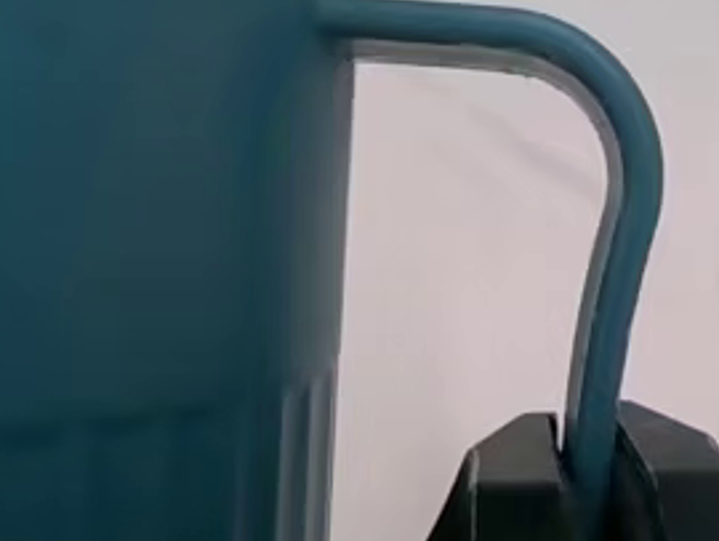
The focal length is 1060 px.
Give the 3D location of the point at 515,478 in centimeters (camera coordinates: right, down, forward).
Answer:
(1.1, 1.5, 7.5)

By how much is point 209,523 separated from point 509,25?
4.4 centimetres

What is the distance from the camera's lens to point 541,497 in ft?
0.237

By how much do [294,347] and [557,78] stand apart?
0.098ft

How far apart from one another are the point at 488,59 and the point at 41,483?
0.149 ft

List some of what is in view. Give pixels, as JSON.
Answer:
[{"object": "thin wire handle", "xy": [611, 233]}]

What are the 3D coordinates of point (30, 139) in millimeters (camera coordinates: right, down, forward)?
(-20, -8, 70)

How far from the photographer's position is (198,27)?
76 mm

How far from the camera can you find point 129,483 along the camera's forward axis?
0.075 meters

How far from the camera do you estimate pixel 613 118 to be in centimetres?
8.1

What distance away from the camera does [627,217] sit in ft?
0.259

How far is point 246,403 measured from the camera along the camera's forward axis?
81 mm

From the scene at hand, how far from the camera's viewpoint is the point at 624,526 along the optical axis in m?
0.071

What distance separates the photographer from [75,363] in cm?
7.3
